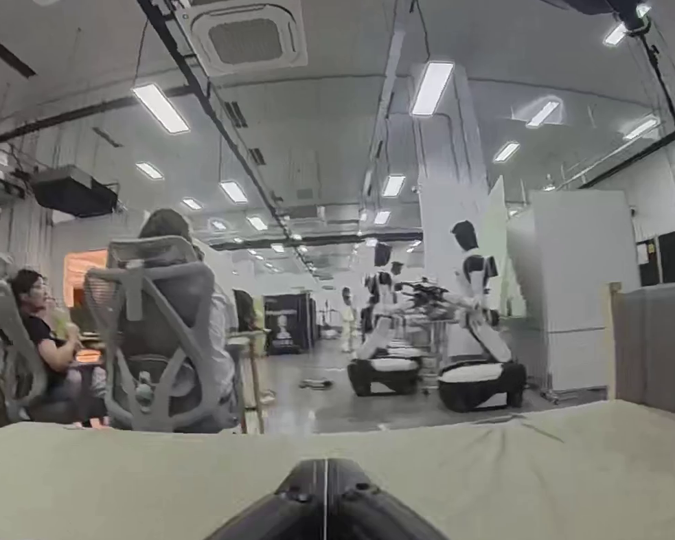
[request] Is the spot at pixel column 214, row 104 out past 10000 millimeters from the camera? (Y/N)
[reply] N
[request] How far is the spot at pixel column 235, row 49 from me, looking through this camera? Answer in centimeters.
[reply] Roughly 320.1 centimeters
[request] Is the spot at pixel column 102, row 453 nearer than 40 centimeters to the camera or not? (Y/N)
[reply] N
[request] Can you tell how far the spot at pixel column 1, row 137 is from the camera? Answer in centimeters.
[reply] Roughly 434.9 centimeters
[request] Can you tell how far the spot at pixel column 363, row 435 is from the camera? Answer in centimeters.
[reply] Roughly 98.9 centimeters
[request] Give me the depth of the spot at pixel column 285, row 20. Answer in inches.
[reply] Roughly 115.0 inches
